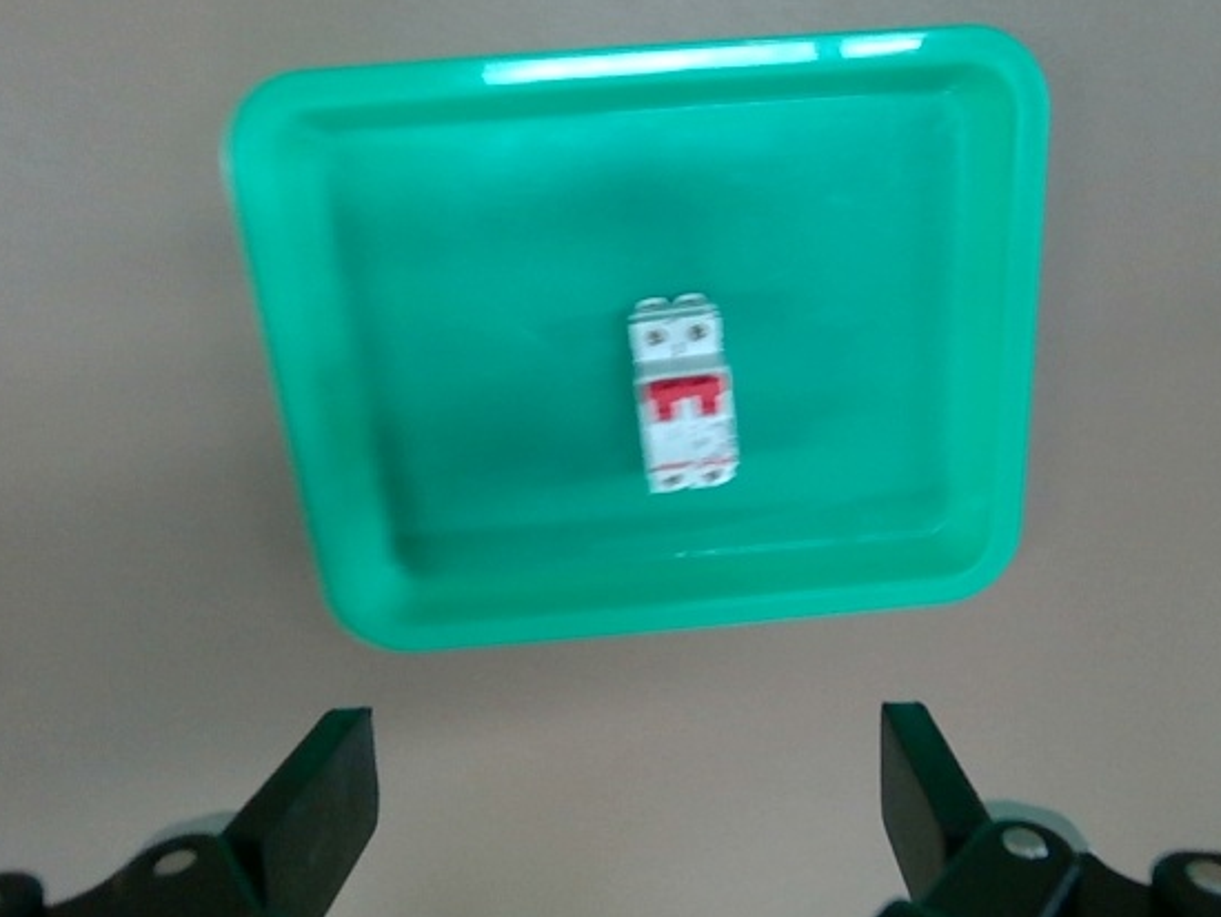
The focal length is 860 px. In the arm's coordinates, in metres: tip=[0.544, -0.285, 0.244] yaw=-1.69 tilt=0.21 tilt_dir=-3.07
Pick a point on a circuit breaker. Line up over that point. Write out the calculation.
Circuit breaker: at (684, 398)
Going straight down, the gripper lands at: (633, 366)
Gap right in the picture ≈ 0.020 m
Gap up in the picture ≈ 0.005 m, ignoring height (the point only appears below the landing spot because of the viewpoint)
Picture right, in the arm's axes = (cos(yaw), sin(yaw)) = (cos(-1.69), sin(-1.69)) = (-0.119, -0.993)
Picture up, in the arm's axes = (-sin(yaw), cos(yaw)) = (0.993, -0.119)
Move = gap right · picture right + gap up · picture up = 0.020 · (-0.119, -0.993) + 0.005 · (0.993, -0.119) = (0.003, -0.020) m
Target = tip + move = (0.544, -0.285) + (0.003, -0.020) = (0.547, -0.305) m
Distance to move = √(0.003² + (-0.020)²) = 0.02022 m
Lined up to begin with (within 0.02 m)? 0.02022 ≥ 0.02, so no
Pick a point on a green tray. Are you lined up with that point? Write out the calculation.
Green tray: at (327, 316)
Going straight down, the gripper lands at: (633, 366)
Gap right in the picture ≈ -0.134 m
Gap up in the picture ≈ 0.029 m
Picture right, in the arm's axes = (cos(yaw), sin(yaw)) = (cos(-1.69), sin(-1.69)) = (-0.119, -0.993)
Picture up, in the arm's axes = (-sin(yaw), cos(yaw)) = (0.993, -0.119)
Move = gap right · picture right + gap up · picture up = -0.134 · (-0.119, -0.993) + 0.029 · (0.993, -0.119) = (0.045, 0.130) m
Target = tip + move = (0.544, -0.285) + (0.045, 0.130) = (0.589, -0.155) m
Distance to move = √(0.045² + 0.130²) = 0.138 m
Lined up (within 0.02 m)? 0.138 ≥ 0.02, so no
